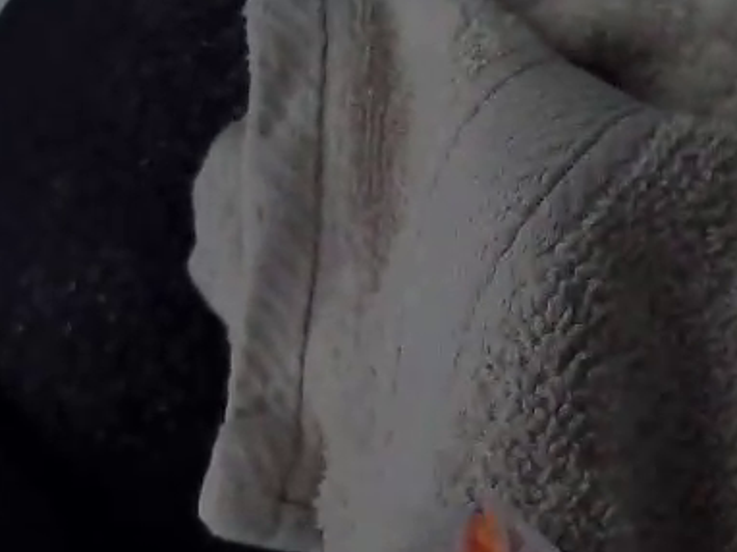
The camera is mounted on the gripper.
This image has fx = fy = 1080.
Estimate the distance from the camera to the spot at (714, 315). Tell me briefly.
The spot at (714, 315) sits about 13.1 cm away.
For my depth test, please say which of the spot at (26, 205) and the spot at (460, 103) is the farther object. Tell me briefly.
The spot at (26, 205) is further away.
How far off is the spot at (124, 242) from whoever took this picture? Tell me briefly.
Depth: 29.0 cm.
